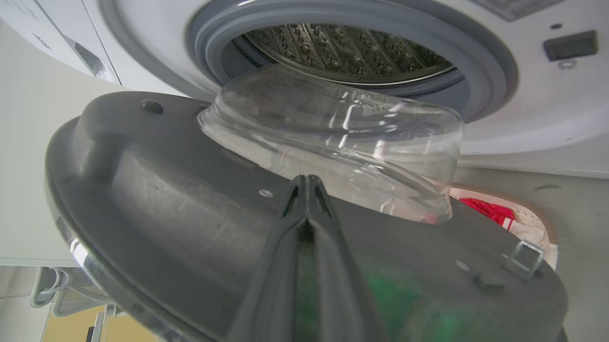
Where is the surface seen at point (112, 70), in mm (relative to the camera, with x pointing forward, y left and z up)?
(314, 259, 133)

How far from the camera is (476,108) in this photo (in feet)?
0.836

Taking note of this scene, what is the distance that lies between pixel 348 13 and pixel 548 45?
0.426 ft

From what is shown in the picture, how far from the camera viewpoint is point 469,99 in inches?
9.64

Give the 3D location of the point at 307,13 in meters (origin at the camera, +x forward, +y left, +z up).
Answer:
(0.161, -0.004, 0.107)

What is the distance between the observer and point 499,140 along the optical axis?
1.051 ft

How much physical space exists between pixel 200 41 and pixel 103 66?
0.601 feet

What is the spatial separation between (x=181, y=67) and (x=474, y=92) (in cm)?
33.8

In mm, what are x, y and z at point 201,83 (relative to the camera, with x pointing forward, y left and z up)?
(343, 147, 124)

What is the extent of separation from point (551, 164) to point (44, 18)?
26.72 inches

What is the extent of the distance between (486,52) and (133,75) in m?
0.402

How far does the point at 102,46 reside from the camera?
0.802 feet

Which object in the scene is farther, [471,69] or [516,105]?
[516,105]

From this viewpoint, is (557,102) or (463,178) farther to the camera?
(463,178)

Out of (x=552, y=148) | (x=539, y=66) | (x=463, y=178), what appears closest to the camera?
(x=539, y=66)

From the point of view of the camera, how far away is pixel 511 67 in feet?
0.571

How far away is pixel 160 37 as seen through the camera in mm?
233

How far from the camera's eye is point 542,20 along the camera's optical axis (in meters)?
0.123

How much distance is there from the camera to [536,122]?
24.4 centimetres

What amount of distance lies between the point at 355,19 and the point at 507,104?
0.618 feet

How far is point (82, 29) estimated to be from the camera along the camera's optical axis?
8.45 inches

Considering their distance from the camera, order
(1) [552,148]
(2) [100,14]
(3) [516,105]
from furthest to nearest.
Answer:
(1) [552,148] → (3) [516,105] → (2) [100,14]
